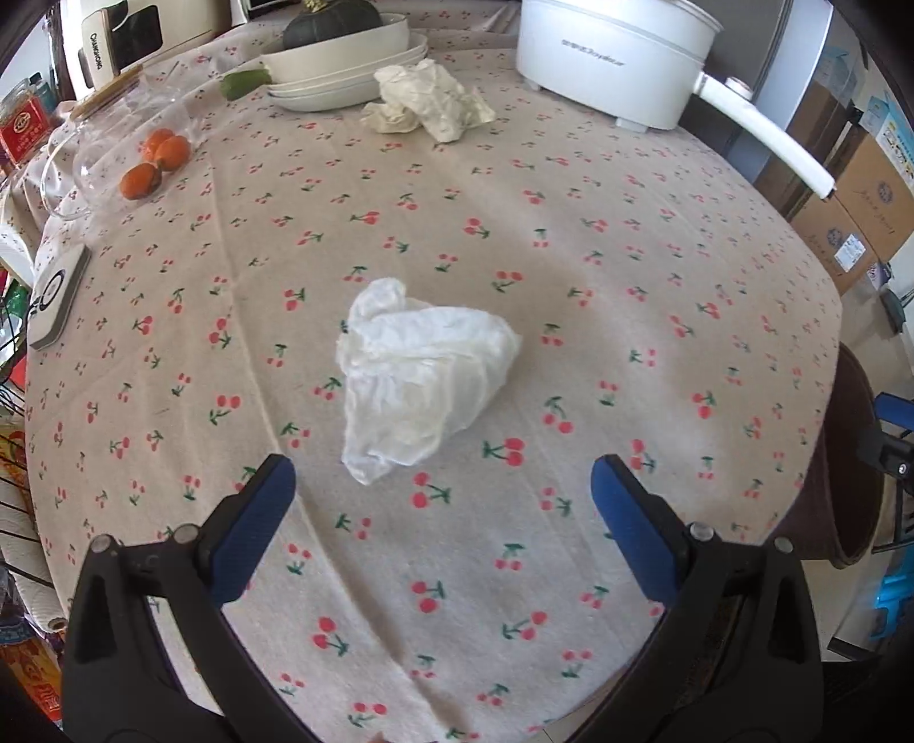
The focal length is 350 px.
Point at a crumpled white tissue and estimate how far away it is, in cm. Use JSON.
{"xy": [423, 378], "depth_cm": 12.3}
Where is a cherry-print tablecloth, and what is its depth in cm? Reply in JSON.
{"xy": [572, 343], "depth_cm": 16.2}
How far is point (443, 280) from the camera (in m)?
0.174
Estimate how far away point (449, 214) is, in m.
0.196
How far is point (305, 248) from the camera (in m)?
0.181
